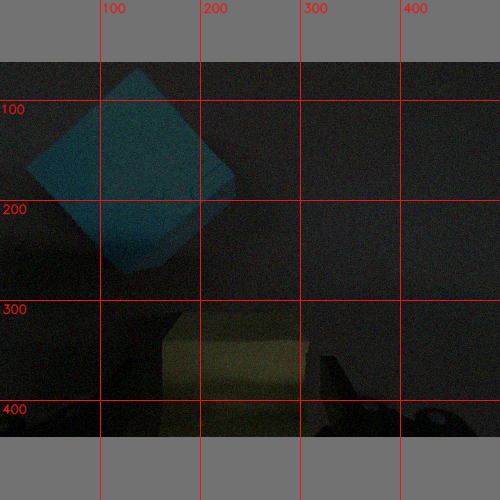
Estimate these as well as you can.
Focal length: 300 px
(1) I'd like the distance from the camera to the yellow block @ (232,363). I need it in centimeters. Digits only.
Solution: 12.4
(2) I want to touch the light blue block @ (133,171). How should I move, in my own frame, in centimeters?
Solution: left 3.8, then up 9.6, then back 3.0
